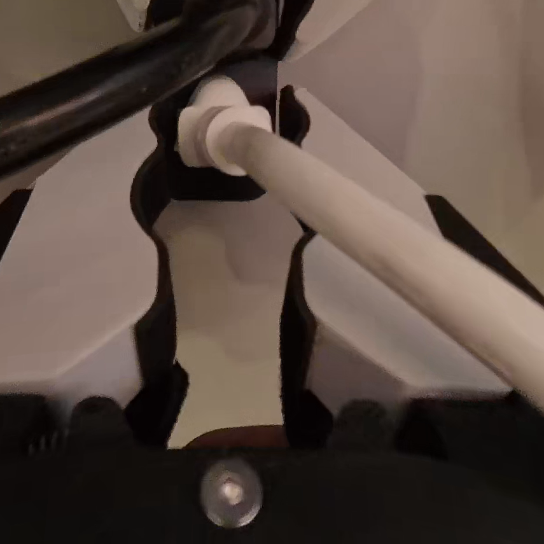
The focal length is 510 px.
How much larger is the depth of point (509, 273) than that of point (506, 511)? Roughly 2.6 cm
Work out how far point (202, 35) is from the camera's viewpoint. Roughly 6.3 cm
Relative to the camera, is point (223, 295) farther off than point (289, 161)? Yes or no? Yes
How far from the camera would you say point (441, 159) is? Roughly 18.9 cm
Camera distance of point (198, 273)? Roughly 18.9 cm
